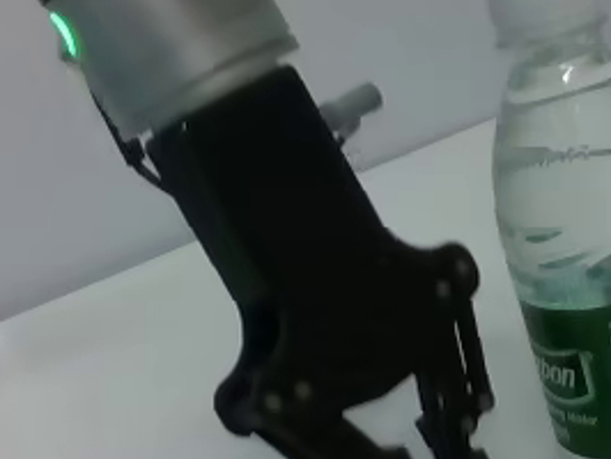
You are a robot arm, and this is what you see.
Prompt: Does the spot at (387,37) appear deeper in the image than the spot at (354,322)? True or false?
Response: True

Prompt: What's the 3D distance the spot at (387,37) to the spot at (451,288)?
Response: 526 mm

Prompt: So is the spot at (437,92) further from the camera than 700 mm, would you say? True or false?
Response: True

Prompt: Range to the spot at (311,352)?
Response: 369 mm

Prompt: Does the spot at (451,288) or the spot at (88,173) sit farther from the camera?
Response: The spot at (88,173)

